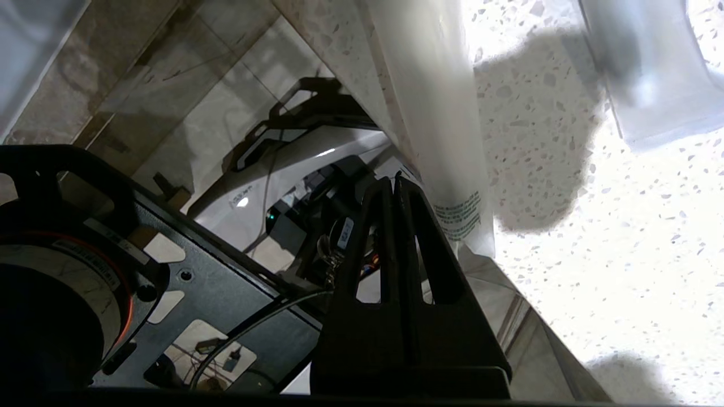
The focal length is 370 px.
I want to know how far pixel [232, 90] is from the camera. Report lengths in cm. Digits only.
103.9

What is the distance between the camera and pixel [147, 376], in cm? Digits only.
26.2

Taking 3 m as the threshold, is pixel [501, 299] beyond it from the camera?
no

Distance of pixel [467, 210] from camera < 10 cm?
no

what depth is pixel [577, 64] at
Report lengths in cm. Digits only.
14.4

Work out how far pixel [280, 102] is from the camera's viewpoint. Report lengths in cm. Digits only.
105.5

